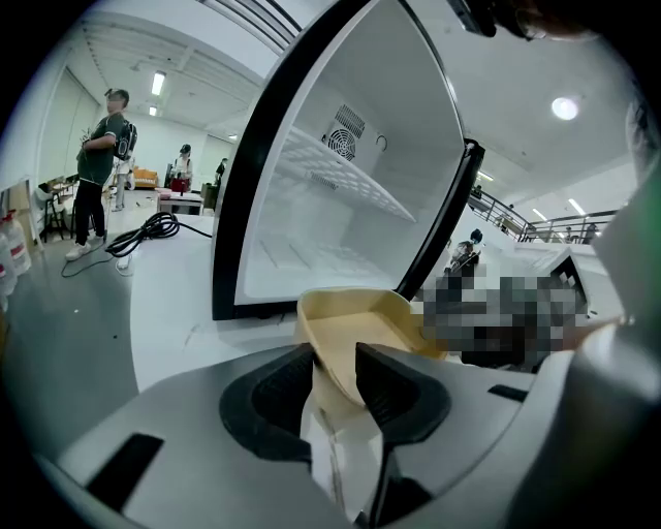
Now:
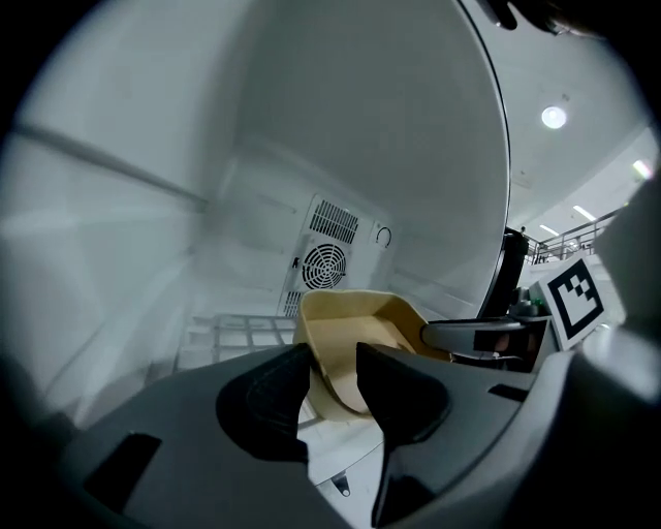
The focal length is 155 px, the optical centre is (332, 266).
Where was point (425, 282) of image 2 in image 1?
[410, 173]
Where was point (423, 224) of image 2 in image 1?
[410, 134]
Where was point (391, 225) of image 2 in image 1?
[387, 136]
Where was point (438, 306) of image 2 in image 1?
[420, 187]
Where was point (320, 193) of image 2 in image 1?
[343, 99]
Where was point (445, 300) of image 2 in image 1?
[425, 182]
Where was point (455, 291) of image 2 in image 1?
[432, 176]
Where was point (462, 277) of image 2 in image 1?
[436, 167]
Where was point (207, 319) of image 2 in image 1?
hidden
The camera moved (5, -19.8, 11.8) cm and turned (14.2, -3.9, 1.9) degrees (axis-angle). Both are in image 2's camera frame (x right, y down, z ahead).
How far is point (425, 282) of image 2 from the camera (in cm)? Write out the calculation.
Match in image 1: (410, 173)
Lens distortion: too large to triangulate
Depth ≈ 28.2 cm
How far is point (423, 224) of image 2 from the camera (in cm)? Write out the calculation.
Match in image 1: (410, 134)
Lens distortion: too large to triangulate
Depth ≈ 27.2 cm
